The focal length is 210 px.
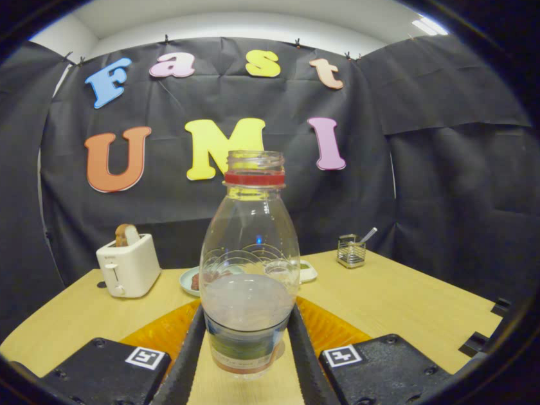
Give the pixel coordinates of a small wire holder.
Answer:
[351, 251]

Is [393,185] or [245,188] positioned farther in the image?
[393,185]

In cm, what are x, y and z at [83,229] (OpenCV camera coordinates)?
(-74.6, 10.5, 60.0)

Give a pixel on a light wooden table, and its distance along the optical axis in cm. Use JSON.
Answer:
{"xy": [405, 308], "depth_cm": 35.2}

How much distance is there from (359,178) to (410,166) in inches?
13.75

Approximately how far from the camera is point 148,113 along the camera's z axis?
73.2 cm

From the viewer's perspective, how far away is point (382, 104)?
3.554ft

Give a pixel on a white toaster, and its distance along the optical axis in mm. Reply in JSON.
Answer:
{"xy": [128, 264], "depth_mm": 411}

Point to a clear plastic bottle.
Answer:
(249, 283)

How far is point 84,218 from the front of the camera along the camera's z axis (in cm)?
60.9

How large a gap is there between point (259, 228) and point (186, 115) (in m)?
0.899

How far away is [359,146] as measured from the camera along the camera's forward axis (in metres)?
1.059

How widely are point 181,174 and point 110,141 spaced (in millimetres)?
376

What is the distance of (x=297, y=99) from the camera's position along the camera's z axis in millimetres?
963

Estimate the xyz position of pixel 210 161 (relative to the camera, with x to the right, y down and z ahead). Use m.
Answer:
(-0.233, -0.194, 0.808)

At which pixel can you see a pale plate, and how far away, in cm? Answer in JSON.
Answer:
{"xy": [191, 281], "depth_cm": 54.1}

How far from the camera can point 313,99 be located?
3.255ft

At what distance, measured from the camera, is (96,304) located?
0.342 m

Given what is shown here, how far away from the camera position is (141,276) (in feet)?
1.460

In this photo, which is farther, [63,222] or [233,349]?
[63,222]

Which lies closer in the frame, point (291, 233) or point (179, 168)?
point (291, 233)

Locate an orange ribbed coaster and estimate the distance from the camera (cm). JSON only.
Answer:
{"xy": [334, 324], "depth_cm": 9.7}

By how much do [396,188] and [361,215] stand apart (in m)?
0.330
